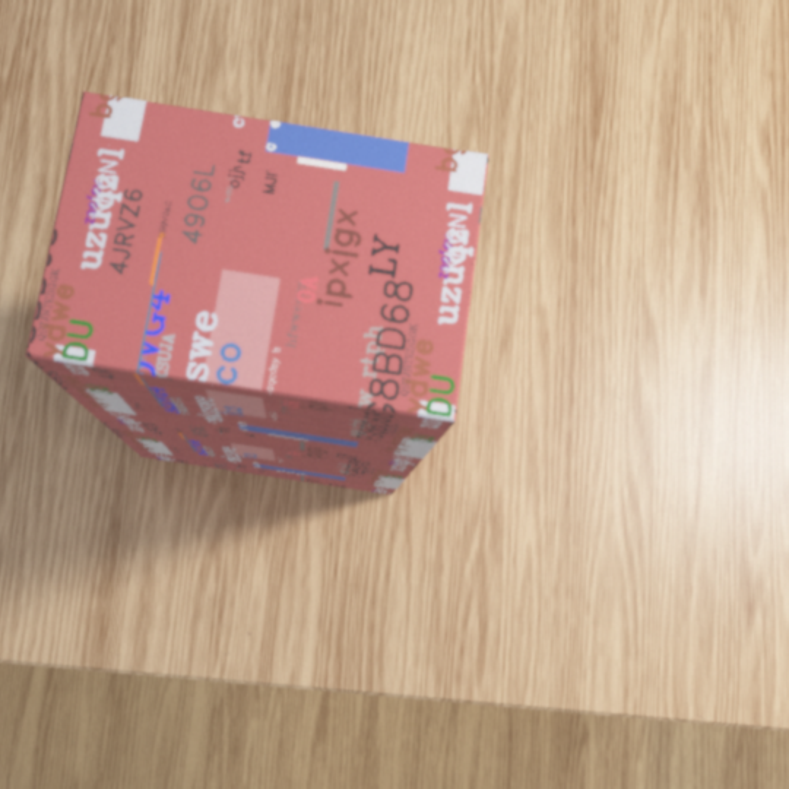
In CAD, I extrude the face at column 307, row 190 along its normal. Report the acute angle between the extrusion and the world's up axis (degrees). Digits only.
0
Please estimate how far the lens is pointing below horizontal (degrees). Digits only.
77
